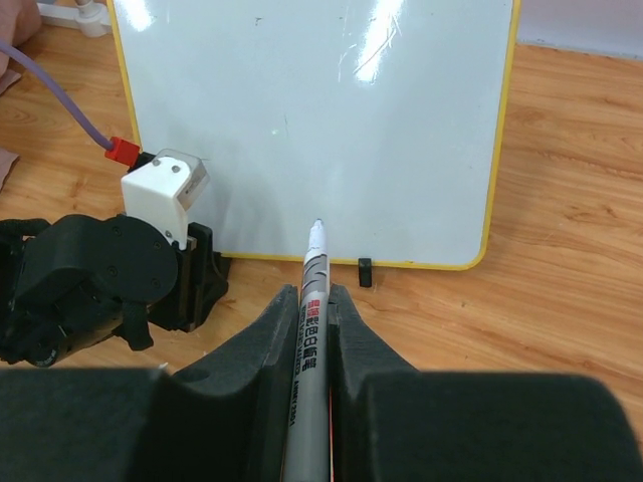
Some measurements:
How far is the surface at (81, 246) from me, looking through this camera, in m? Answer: about 0.236m
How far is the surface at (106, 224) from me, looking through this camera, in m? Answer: about 0.253m
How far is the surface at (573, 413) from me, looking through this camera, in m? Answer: about 0.032m
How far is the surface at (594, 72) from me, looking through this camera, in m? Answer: about 0.570m
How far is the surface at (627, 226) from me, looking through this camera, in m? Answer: about 0.457m
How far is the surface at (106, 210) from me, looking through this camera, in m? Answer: about 0.550m
